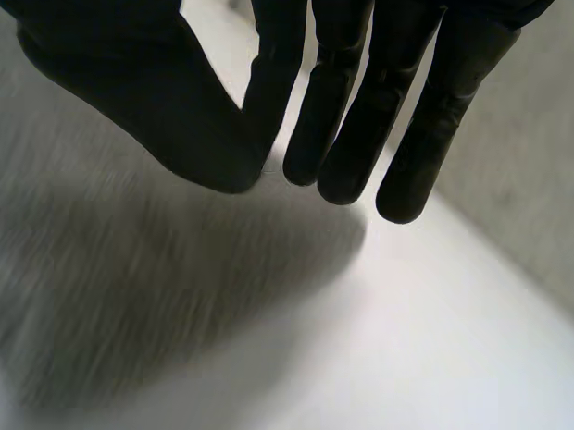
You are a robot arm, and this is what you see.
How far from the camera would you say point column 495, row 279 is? 51.4 cm, roughly.
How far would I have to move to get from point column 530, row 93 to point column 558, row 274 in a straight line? My estimate is 28.0 cm.
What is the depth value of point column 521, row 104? 56.3 cm, roughly.
